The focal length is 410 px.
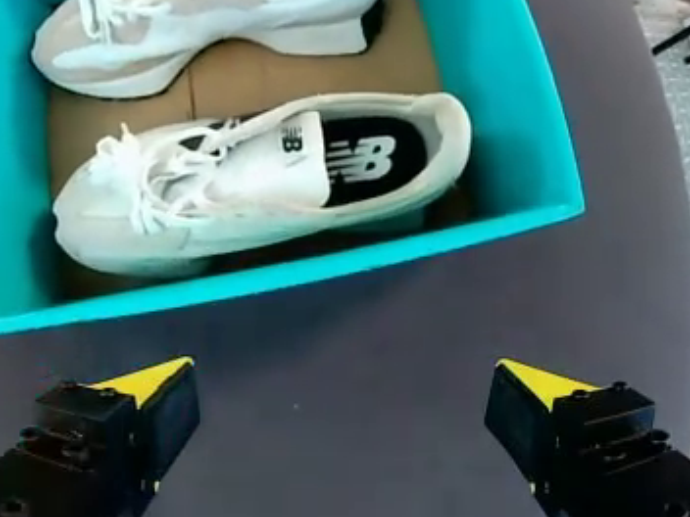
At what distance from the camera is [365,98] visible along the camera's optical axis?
0.231 metres

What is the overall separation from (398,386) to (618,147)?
0.328 metres

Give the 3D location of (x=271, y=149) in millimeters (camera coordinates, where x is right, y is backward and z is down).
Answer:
(-40, -213, -58)

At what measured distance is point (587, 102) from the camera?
13.81 inches

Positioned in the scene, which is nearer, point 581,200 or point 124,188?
point 581,200

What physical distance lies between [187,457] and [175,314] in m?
0.131

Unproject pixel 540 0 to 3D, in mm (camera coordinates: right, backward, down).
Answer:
(212, -344, -272)

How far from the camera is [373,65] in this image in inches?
12.44

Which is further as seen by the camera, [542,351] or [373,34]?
[542,351]

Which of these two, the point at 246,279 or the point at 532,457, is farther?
the point at 246,279

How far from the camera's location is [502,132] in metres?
0.252

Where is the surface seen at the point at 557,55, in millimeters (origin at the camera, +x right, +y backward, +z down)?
(221, -347, -204)

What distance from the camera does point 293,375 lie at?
32.2cm

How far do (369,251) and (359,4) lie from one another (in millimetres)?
188

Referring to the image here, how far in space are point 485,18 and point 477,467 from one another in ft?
1.239

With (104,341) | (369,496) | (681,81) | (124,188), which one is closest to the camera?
(124,188)

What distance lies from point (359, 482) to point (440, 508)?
0.293 ft

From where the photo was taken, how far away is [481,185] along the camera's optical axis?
0.300 metres

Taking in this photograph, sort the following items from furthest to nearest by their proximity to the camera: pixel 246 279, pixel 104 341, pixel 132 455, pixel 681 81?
pixel 681 81, pixel 104 341, pixel 246 279, pixel 132 455

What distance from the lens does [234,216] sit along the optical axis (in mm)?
208

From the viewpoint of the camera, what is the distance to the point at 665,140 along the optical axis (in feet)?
1.201

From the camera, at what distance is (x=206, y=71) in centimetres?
30.0

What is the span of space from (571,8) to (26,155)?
0.559m
